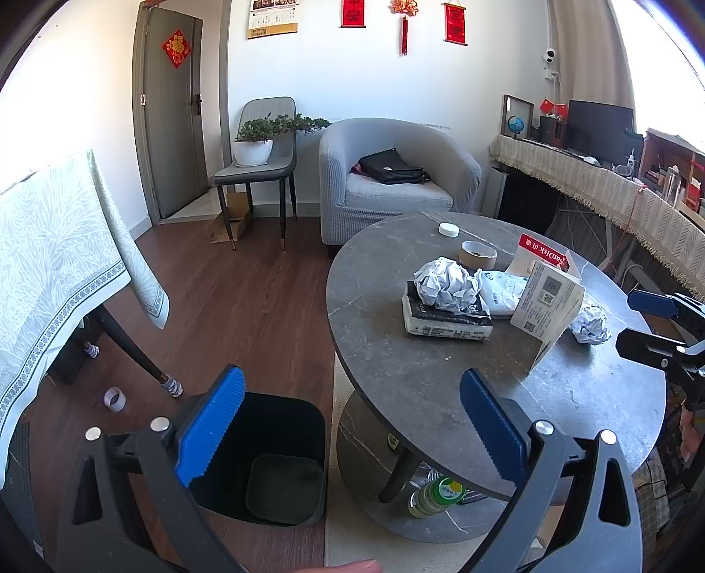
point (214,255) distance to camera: 1.35 meters
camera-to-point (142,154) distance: 1.45 meters
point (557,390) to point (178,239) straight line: 1.95 meters
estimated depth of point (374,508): 0.38 meters
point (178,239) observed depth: 1.54 meters
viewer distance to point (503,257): 0.34 meters
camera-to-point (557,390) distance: 0.16 meters
